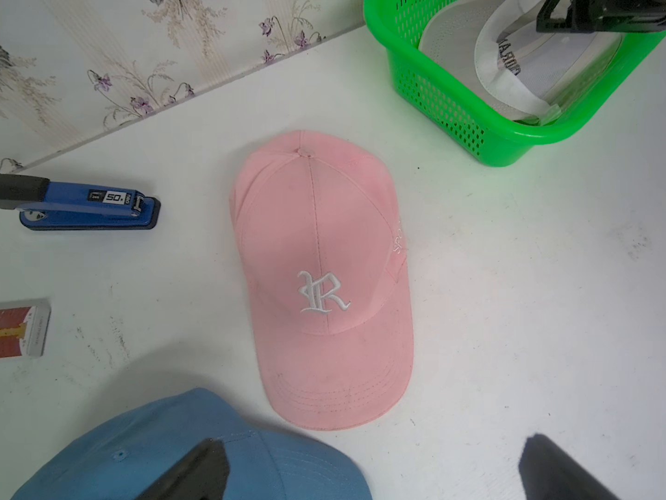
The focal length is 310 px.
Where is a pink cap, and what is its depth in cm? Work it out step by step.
Pixel: (320, 269)
Opposite edges: (300, 130), (354, 426)
Span in pixels = sqrt((354 - 300)^2 + (426 - 130)^2) = 301 px
Real span ≈ 25.4 cm
Depth = focal length * real span / span in pixels = 310 * 25.4 / 301 = 26.2 cm
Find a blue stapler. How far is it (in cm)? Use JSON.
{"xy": [76, 204], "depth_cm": 32.7}
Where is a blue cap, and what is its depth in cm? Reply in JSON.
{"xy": [311, 481], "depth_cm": 26.7}
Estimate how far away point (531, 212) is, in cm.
36.9
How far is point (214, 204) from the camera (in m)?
0.375
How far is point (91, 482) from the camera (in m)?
0.199
